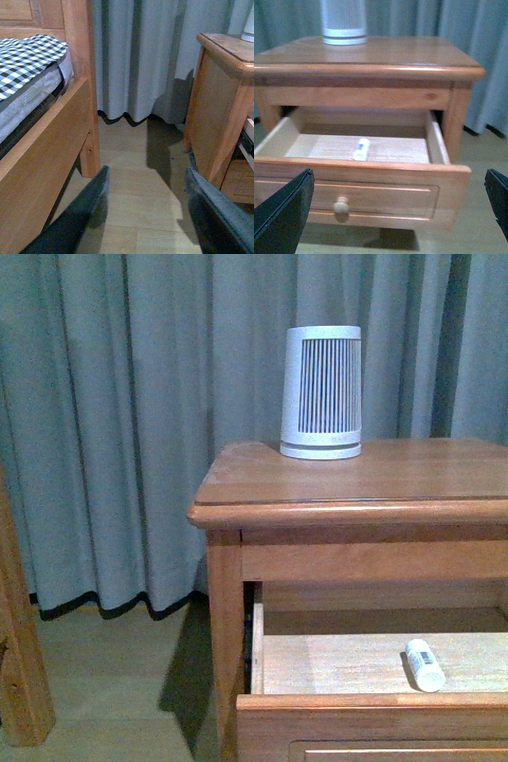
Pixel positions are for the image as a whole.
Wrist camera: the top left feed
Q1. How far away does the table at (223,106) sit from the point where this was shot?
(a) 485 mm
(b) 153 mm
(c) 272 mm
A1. a

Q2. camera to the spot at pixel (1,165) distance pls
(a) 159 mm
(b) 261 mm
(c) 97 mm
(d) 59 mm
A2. b

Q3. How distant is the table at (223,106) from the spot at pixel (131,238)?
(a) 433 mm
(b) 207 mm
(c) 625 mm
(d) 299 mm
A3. a

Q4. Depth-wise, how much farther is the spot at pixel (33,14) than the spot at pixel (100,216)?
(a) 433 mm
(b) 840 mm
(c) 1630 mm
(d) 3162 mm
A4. a

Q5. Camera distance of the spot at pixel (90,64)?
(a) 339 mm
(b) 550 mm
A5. b

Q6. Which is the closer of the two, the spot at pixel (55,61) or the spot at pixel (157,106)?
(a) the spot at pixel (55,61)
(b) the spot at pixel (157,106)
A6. a

